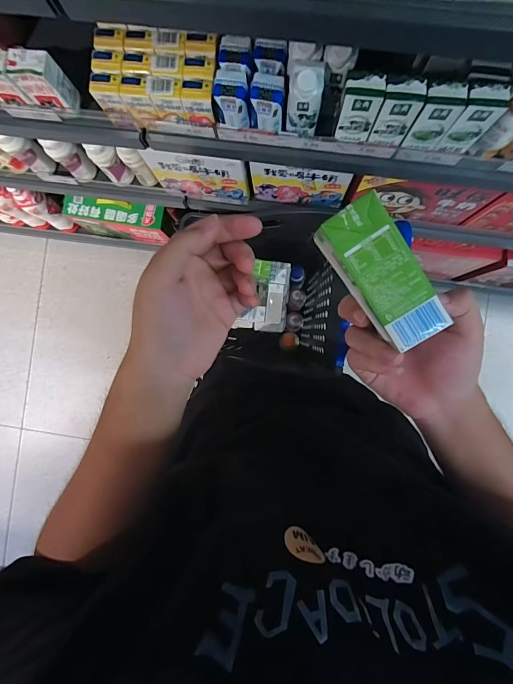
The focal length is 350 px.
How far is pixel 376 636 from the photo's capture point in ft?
0.565

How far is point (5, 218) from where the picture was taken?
1234 millimetres

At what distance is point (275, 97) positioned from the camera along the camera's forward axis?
0.533 m

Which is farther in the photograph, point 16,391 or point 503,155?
point 16,391

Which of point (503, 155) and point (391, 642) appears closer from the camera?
point (391, 642)

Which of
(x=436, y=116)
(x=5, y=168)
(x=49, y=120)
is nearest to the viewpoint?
(x=436, y=116)

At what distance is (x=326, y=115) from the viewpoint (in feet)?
2.016

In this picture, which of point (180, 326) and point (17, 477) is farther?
point (17, 477)

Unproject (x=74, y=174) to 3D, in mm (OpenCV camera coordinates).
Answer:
(-459, -422, 892)

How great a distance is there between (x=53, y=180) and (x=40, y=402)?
959 millimetres

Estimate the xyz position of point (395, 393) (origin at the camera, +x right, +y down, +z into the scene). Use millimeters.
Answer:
(120, 44, 306)

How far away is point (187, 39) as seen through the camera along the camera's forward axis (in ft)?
1.793

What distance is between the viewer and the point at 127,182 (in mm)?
915

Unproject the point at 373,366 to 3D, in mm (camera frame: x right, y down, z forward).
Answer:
(93, 19, 281)

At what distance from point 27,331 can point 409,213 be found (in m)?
1.434

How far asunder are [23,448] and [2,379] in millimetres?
294

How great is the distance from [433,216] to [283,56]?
0.495 metres

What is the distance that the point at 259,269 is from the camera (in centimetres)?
87.5

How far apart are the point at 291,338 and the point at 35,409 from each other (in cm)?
112.3

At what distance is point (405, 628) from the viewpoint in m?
0.184

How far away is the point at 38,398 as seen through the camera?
1.480 metres

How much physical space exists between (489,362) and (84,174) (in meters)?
1.513

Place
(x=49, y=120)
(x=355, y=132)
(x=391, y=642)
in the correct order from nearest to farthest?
(x=391, y=642)
(x=355, y=132)
(x=49, y=120)
